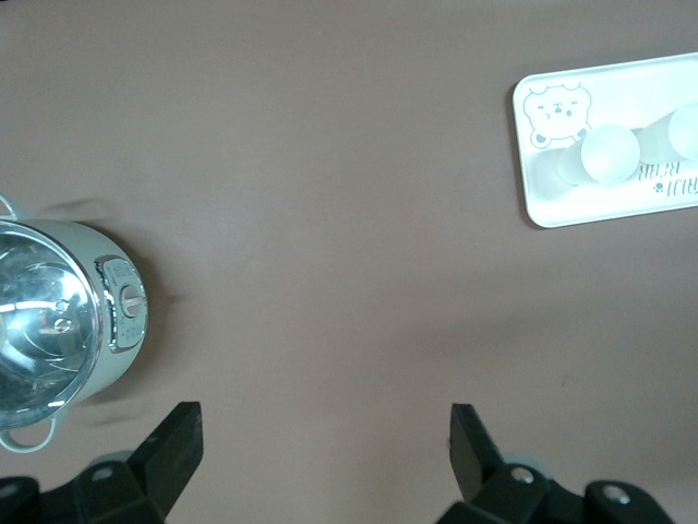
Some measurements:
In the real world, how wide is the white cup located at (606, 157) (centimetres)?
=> Close to 6.8 cm.
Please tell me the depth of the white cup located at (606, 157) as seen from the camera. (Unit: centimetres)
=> Depth: 53.6 cm.
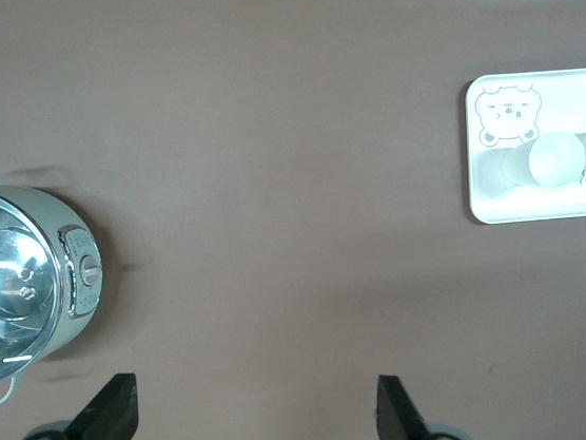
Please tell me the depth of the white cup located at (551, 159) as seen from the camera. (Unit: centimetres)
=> Depth: 53.7 cm.
